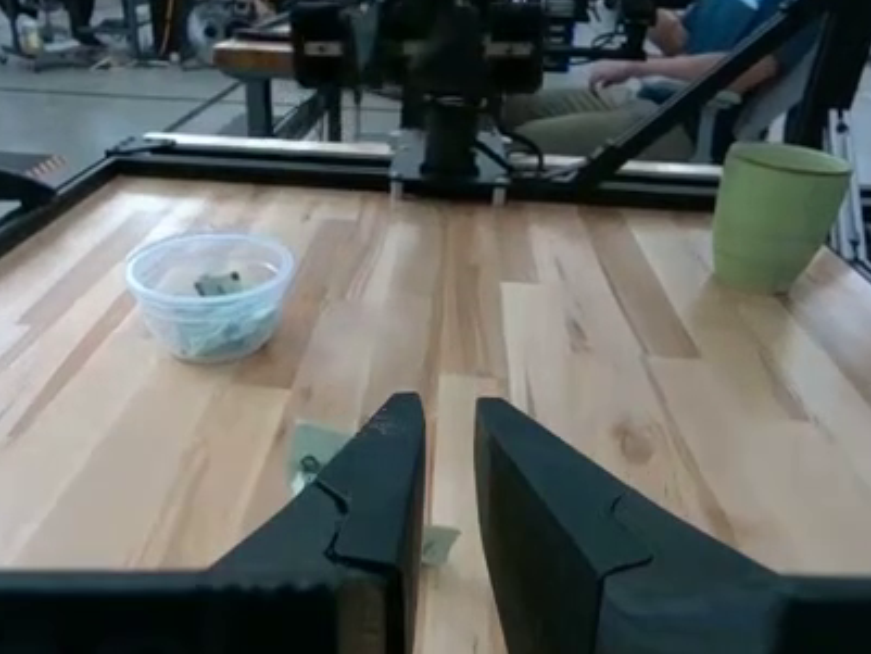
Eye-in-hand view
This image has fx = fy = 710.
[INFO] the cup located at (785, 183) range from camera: 52 cm.
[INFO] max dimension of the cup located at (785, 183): 12 cm.
